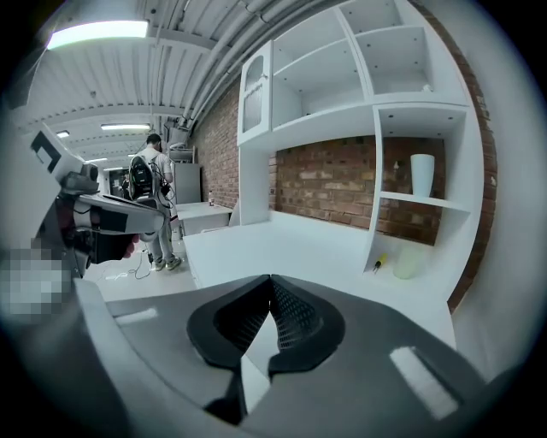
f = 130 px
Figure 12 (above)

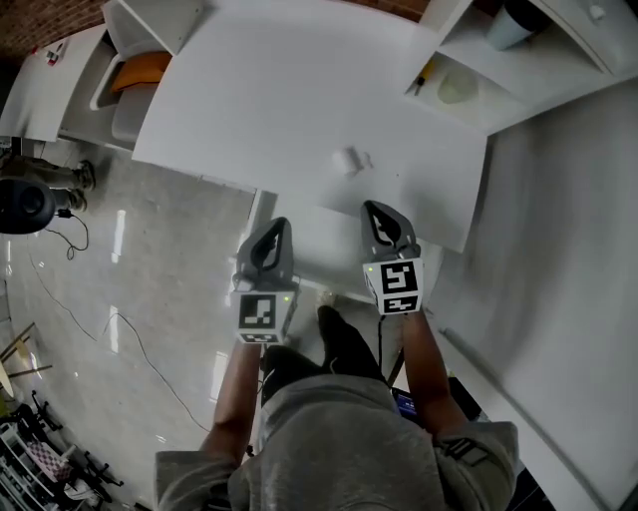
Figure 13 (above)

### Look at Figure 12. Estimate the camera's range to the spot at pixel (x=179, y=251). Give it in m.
1.88

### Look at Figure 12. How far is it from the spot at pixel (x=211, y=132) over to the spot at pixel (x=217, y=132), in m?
0.32

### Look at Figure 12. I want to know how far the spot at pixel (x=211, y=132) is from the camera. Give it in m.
1.88

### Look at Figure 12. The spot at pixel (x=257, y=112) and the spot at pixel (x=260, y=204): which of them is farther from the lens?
spot at pixel (x=260, y=204)

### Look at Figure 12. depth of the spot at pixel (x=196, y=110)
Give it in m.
1.83

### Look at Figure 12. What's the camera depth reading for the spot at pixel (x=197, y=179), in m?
2.39

